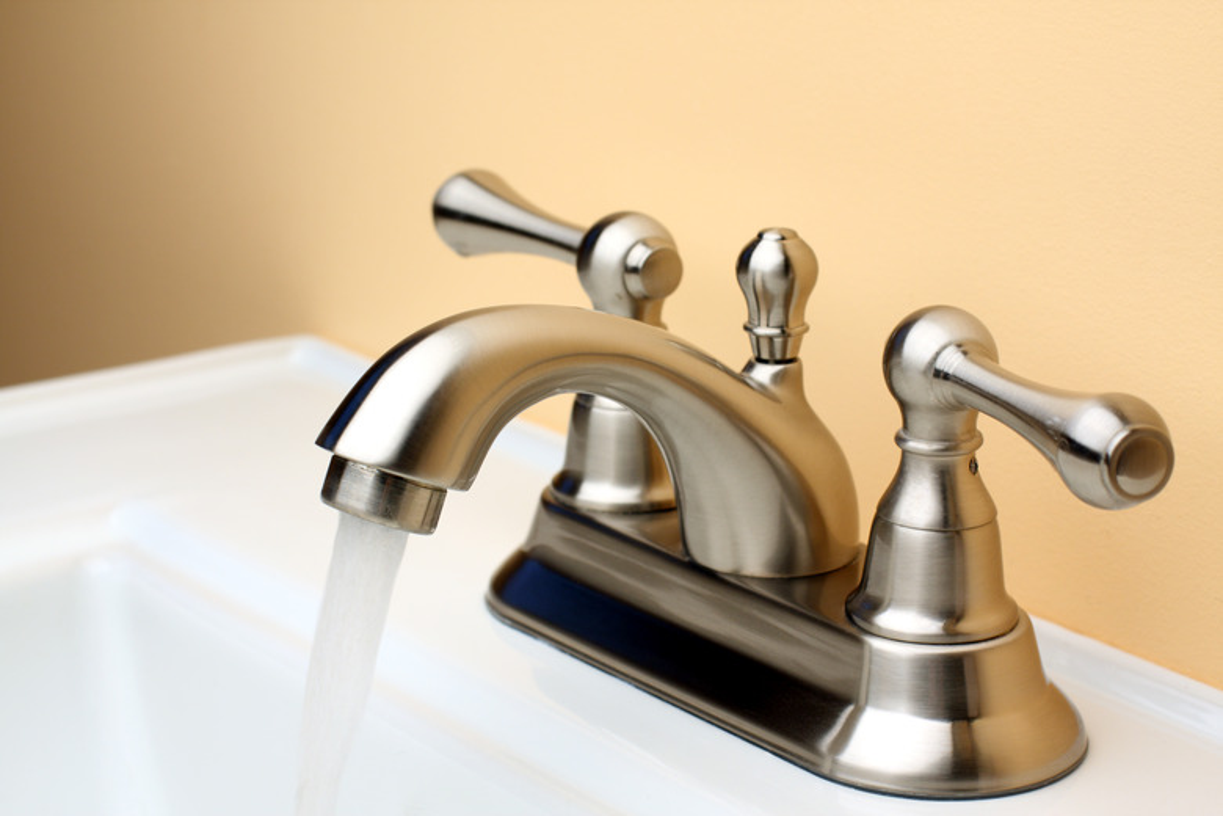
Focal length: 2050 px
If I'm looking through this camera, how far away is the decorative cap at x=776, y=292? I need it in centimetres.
44.7
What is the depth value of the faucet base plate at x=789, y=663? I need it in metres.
0.447
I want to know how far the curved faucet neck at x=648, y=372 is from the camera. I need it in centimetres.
42.8
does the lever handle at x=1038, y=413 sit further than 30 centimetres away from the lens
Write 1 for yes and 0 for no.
1
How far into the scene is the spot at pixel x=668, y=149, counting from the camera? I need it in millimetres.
564
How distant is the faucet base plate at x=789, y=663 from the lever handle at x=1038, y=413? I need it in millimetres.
87
